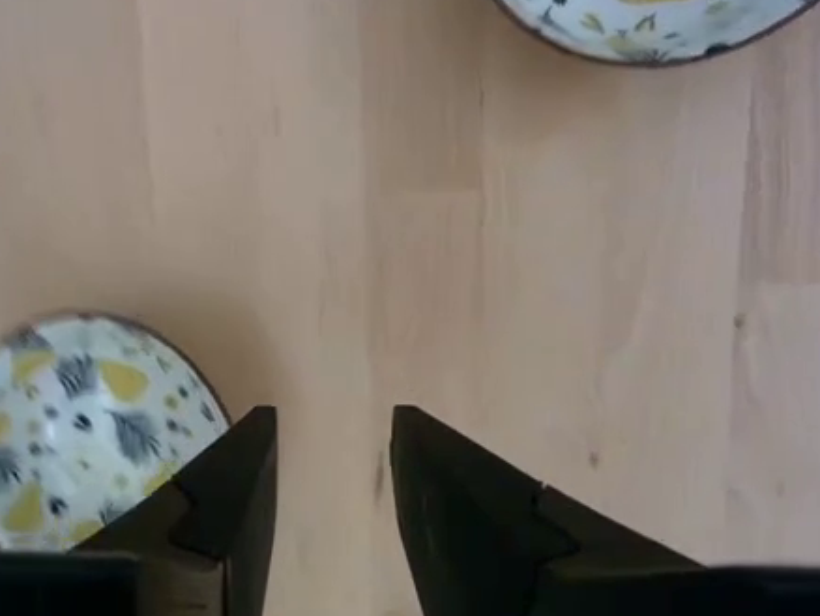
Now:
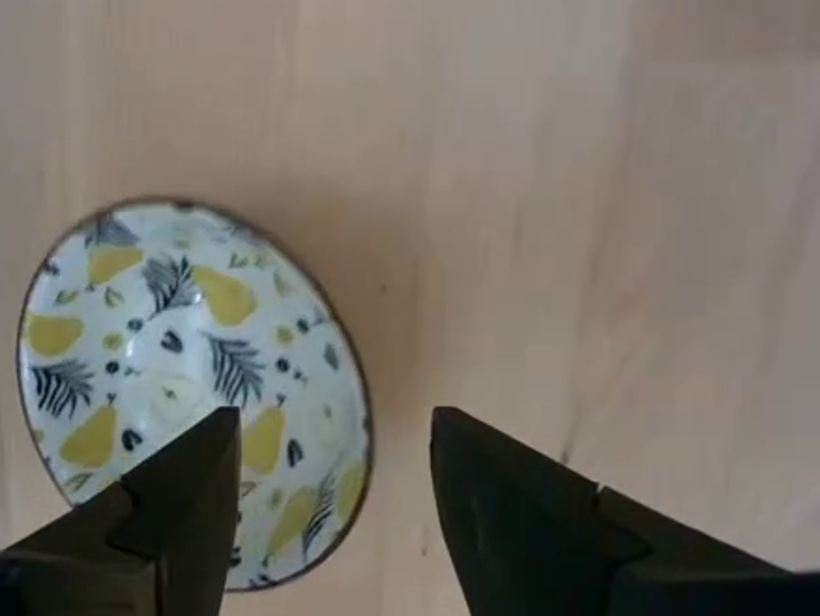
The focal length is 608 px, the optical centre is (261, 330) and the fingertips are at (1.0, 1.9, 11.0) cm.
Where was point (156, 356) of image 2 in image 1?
[70, 435]
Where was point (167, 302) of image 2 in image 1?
[76, 390]
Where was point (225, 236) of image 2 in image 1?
[118, 335]
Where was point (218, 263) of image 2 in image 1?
[113, 355]
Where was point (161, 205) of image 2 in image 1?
[71, 318]
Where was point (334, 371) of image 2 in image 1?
[210, 423]
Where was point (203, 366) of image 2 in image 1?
[109, 437]
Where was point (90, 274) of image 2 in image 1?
[14, 376]
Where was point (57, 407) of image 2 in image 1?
out of view
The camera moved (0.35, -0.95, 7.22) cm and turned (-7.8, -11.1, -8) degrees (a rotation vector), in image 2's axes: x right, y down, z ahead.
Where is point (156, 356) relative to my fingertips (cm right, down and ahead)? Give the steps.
Same point in image 1: (70, 435)
Lens distortion: small
Corrected for the turn = (70, 435) rotated by (7.8, 11.1, 8) degrees = (188, 331)
Shift in x = 188 - 156 = 32 px
Pixels from centre = 188 - 261 = -73 px
Depth = (focal length · move right - pixels from centre · move ahead) / shift = (608 · 0.35 - (-73) · 7.22) / 32 = (212.8 - (-527.06)) / 32 = 739.86 / 32 = 23.1 cm
Right of the camera = (x - centre x) · depth / focal length = (156 - 261) · 23.1 / 608 = -4.0 cm
Down from the camera = (y - centre y) · depth / focal length = (356 - 330) · 23.1 / 608 = 1.0 cm
Offset = (right, down, depth) - fingertips = (-4.0, 1.0, 23.1) - (1.0, 1.9, 11.0) = (-5.0, -0.9, 12.1) cm
Between the fingers? no
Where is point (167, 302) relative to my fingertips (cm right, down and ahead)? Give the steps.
Same point in image 1: (76, 390)
Lens distortion: small
Corrected for the turn = (76, 390) rotated by (7.8, 11.1, 8) degrees = (198, 289)
Shift in x = 198 - 167 = 31 px
Pixels from centre = 198 - 261 = -63 px
Depth = (focal length · move right - pixels from centre · move ahead) / shift = (608 · 0.35 - (-63) · 7.22) / 31 = (212.8 - (-454.86)) / 31 = 667.66 / 31 = 21.5 cm
Right of the camera = (x - centre x) · depth / focal length = (167 - 261) · 21.5 / 608 = -3.3 cm
Down from the camera = (y - centre y) · depth / focal length = (302 - 330) · 21.5 / 608 = -1.0 cm
Offset = (right, down, depth) - fingertips = (-3.3, -1.0, 21.5) - (1.0, 1.9, 11.0) = (-4.3, -2.9, 10.5) cm
Between the fingers? no
